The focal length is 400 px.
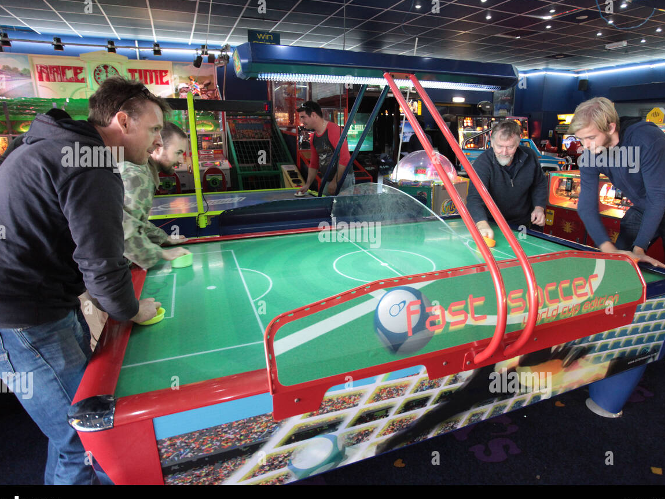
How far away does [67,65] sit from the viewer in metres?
8.08

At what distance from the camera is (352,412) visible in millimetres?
1285

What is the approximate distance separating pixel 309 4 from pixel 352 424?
7.61 metres

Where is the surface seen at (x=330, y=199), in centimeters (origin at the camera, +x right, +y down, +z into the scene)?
(-2, -42, 340)

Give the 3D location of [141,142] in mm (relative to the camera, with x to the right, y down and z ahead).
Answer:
(-654, -366, 1420)

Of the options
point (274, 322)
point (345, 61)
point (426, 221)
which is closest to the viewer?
point (274, 322)

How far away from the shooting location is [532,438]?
2127 millimetres

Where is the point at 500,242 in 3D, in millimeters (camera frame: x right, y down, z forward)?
(1022, -43, 2399)

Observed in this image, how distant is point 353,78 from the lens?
6.49 feet

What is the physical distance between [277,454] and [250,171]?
5.75 meters

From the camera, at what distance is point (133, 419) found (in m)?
1.05

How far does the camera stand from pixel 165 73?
27.9ft

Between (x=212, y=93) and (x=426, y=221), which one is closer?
(x=426, y=221)

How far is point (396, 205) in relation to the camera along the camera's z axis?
273cm

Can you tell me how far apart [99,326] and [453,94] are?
52.2 feet

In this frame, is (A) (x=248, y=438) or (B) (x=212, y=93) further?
(B) (x=212, y=93)

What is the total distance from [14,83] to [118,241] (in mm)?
9278

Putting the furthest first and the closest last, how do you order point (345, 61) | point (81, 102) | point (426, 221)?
point (81, 102), point (426, 221), point (345, 61)

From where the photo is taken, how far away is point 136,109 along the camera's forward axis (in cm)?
137

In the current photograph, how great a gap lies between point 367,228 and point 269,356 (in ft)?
5.80

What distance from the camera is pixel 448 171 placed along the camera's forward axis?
7.35ft

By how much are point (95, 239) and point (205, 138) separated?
6249 mm
